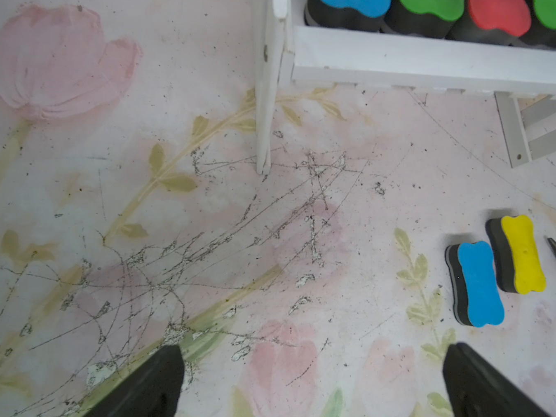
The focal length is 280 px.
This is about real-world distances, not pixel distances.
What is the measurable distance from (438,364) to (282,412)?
14.2cm

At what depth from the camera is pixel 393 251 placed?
0.253 meters

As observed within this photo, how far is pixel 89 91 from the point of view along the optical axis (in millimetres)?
260

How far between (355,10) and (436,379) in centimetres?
27.4

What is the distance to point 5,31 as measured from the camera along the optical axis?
0.868 ft

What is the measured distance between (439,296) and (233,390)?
19.6 centimetres

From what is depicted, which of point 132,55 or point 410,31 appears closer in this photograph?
point 410,31

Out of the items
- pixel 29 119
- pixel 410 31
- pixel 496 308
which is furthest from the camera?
pixel 29 119

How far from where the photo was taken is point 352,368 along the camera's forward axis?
0.231m

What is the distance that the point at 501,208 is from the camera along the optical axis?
0.891 ft

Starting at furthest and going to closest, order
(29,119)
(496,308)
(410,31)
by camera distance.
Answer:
1. (29,119)
2. (496,308)
3. (410,31)

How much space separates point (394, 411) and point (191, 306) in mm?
188

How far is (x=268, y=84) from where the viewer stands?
136 millimetres

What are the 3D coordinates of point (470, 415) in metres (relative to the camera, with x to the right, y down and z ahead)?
(0.058, 0.059, 0.078)

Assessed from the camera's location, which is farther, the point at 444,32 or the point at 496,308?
the point at 496,308

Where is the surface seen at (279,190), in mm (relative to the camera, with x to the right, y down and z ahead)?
(2, -15, 256)

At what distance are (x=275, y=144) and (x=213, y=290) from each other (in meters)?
0.133

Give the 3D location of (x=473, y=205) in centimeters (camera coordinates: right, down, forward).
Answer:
(20.8, -0.3, 27.0)

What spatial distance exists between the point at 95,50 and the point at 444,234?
364 millimetres

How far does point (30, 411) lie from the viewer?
21.3 cm

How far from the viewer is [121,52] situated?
27.0 cm

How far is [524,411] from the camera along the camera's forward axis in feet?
0.193

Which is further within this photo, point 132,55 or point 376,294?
point 132,55
